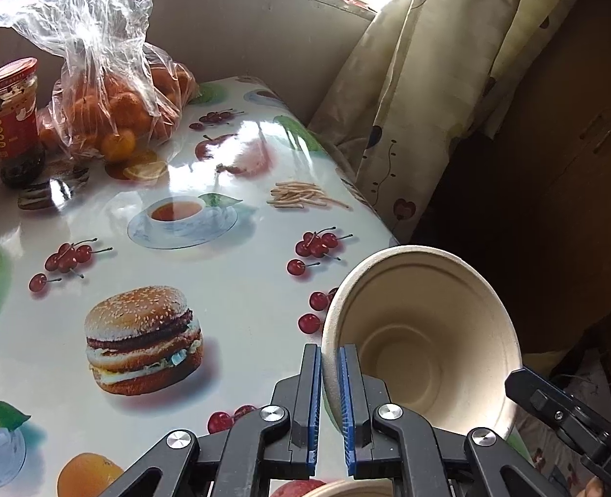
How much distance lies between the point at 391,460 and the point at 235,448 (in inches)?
1.53

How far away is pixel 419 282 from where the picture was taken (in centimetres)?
16.8

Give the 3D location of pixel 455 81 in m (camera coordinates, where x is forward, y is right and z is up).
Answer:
(0.393, 0.234, 0.277)

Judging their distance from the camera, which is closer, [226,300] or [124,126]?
[226,300]

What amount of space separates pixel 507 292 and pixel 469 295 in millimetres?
811

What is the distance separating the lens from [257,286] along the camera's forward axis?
0.262 metres

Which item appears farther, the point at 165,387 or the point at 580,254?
the point at 580,254

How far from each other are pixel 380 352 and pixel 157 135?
0.326m

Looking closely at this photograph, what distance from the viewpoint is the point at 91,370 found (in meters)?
0.166

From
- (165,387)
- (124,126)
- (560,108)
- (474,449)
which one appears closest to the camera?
(474,449)

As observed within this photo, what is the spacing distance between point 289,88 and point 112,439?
68.2 centimetres

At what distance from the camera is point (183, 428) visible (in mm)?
169

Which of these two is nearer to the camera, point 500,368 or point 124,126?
point 500,368

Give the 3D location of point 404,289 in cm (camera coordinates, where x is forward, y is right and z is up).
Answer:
(16.7, 5.7, -2.3)

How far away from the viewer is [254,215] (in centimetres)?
31.2

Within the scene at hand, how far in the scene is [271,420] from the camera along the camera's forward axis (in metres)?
0.072

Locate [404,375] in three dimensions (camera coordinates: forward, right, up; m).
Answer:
(0.167, 0.060, -0.078)

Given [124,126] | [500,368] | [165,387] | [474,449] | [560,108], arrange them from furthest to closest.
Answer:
1. [560,108]
2. [124,126]
3. [165,387]
4. [500,368]
5. [474,449]

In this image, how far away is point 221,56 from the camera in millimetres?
481

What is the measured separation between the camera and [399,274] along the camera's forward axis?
16.2 cm

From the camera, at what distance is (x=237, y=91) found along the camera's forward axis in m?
0.454

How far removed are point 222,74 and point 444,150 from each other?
440 millimetres

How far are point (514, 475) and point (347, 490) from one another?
131 mm
